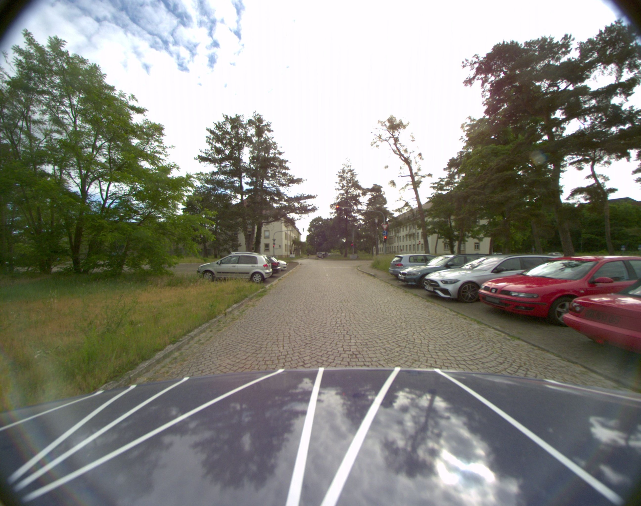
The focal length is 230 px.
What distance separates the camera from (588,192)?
10.6 meters

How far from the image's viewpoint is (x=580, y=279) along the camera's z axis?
5.72 meters

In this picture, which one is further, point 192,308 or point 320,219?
point 320,219

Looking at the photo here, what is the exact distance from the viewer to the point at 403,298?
8.61 metres

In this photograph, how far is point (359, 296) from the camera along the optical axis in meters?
8.56

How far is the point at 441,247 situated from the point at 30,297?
67.9 meters

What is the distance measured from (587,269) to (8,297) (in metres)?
15.5

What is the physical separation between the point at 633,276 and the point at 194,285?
13.8m

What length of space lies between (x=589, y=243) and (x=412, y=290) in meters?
106

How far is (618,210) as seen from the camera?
67.2m

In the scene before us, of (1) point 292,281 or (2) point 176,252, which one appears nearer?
(2) point 176,252

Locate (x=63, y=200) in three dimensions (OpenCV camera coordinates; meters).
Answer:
(-8.91, -1.92, 7.78)

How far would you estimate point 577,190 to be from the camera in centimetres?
1112

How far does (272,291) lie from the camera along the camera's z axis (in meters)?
10.1

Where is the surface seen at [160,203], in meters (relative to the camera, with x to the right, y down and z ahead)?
(-6.84, -2.20, 9.55)

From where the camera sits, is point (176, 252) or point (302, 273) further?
point (302, 273)

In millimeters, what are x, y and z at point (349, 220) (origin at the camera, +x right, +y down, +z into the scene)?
(6604, -8504, 54247)

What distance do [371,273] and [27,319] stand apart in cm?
1568

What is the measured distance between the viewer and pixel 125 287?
8.70 meters

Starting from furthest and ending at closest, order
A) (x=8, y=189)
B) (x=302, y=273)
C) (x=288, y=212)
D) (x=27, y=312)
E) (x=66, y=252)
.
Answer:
1. (x=288, y=212)
2. (x=302, y=273)
3. (x=66, y=252)
4. (x=8, y=189)
5. (x=27, y=312)

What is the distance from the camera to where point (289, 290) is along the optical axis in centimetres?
1004

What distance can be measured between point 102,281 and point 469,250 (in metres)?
71.2

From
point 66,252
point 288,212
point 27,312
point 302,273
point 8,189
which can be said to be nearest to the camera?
point 27,312
